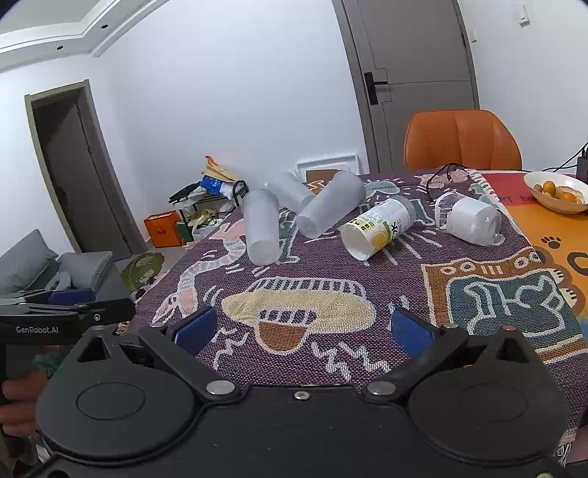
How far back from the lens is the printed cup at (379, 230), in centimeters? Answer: 38.5 cm.
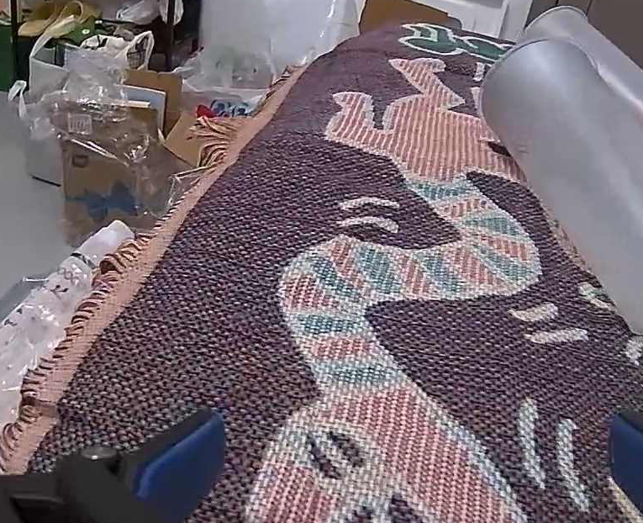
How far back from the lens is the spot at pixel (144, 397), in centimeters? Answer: 21.5 cm.
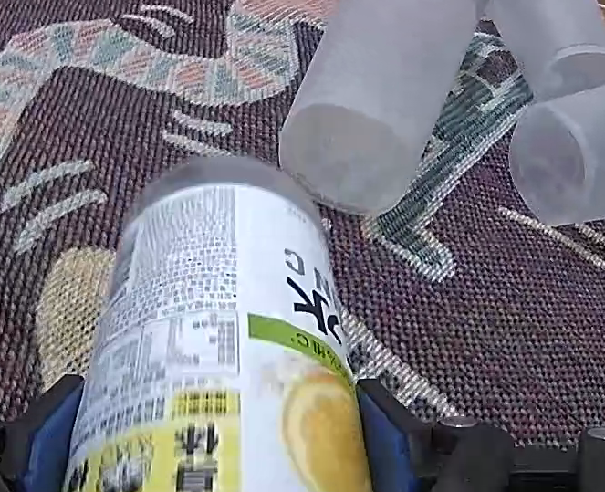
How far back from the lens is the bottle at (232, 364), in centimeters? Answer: 11.0 cm.
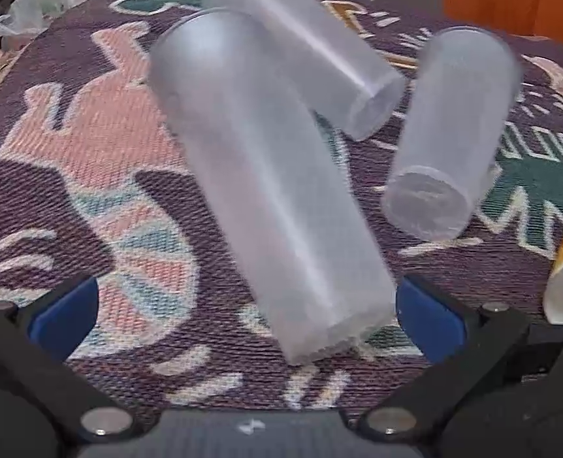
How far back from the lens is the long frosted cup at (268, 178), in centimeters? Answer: 21.2 cm.
